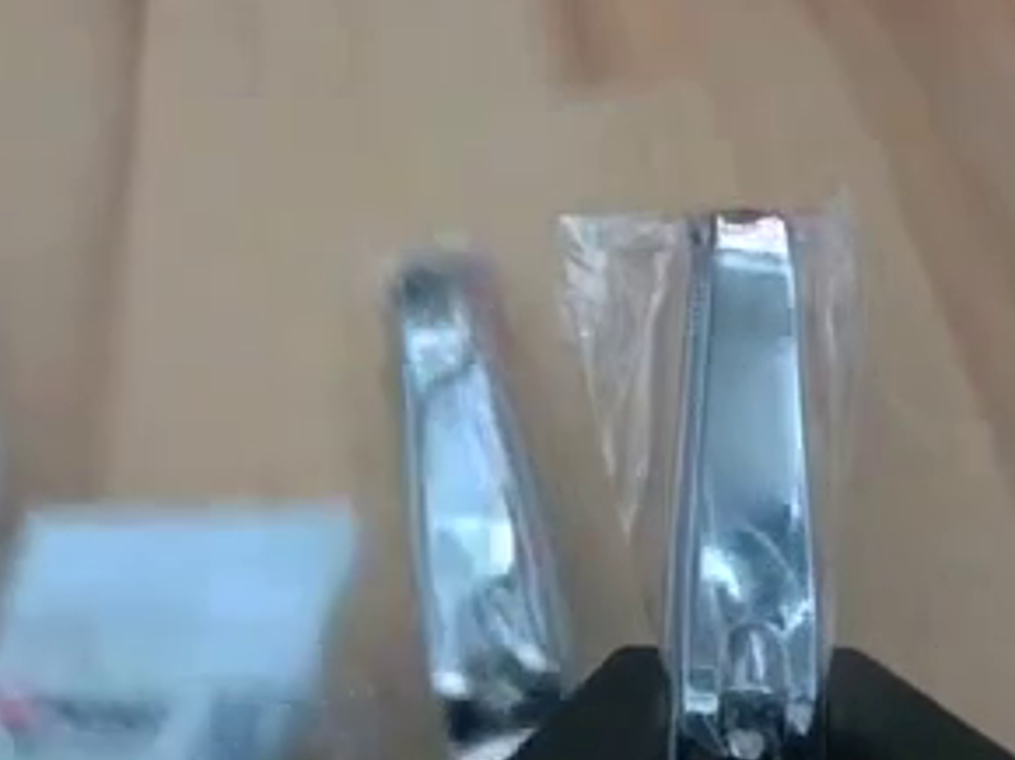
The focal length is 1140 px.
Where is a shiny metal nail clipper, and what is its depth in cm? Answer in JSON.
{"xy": [491, 593], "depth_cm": 12.6}
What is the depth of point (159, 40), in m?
0.199
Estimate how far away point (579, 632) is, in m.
0.129
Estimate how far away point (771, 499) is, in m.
0.118
